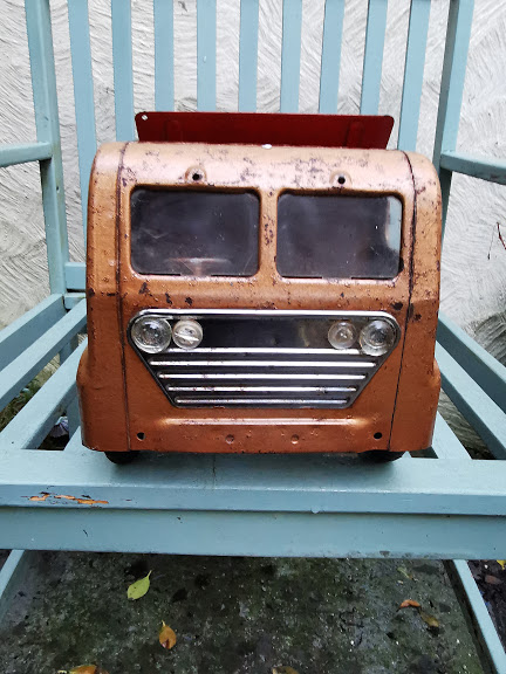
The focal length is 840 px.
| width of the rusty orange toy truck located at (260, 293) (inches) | 8.8 |
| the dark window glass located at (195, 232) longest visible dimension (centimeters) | 8.1 |
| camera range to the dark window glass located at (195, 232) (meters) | 0.538 |
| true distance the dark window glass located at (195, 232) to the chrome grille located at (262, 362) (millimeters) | 95 |
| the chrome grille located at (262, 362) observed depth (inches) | 21.7 |
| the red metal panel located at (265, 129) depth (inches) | 23.4 |
